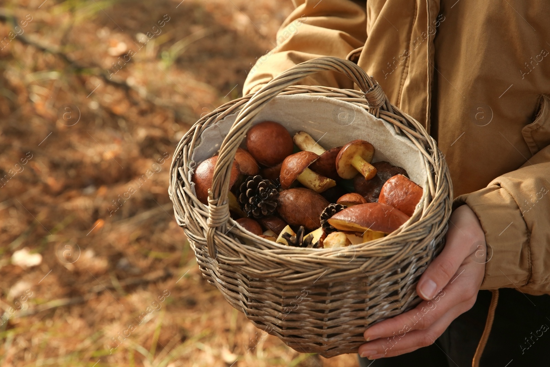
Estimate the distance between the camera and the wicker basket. The depth of the wicker basket is 19.4 inches.
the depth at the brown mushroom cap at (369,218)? From the viewpoint of this photo, the brown mushroom cap at (369,218) is 20.8 inches away.
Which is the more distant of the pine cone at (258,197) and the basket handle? Of the pine cone at (258,197) and the basket handle, the camera is farther from the pine cone.
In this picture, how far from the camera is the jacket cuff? The distance between the lens and the jacket cuff is 21.1 inches.
